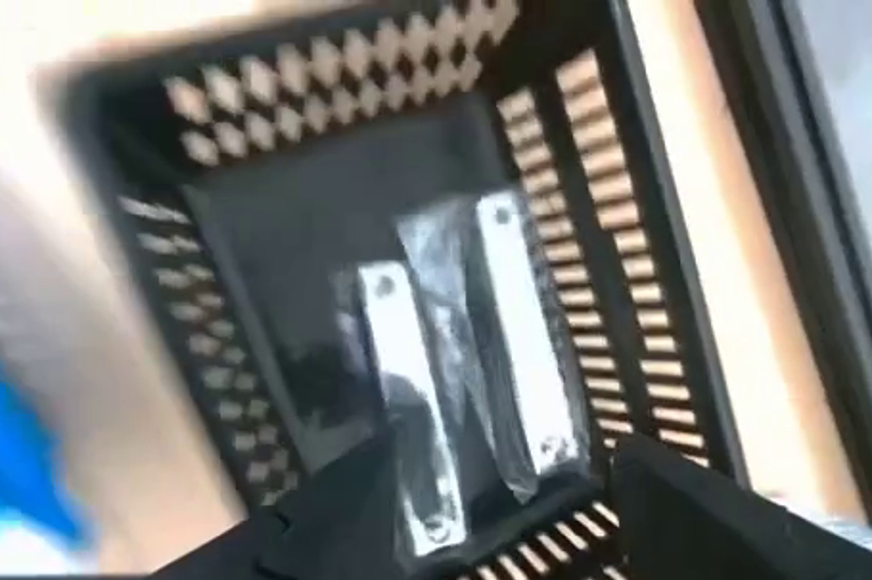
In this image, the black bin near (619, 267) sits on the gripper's right.
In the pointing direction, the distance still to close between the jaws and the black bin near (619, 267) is 6 centimetres.
